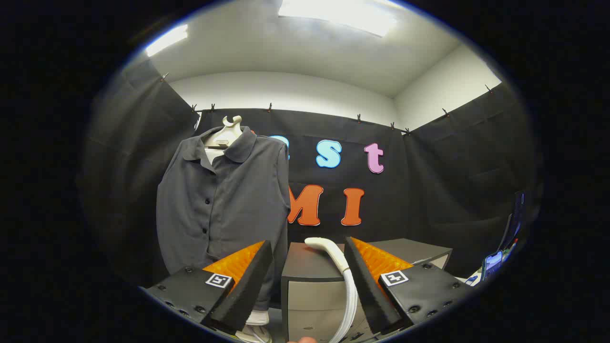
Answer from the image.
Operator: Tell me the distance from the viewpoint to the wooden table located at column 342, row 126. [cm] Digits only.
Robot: no wooden table in this image
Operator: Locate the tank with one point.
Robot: not visible
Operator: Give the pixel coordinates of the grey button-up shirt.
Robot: column 224, row 200
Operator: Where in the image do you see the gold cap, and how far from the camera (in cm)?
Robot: no gold cap in this image
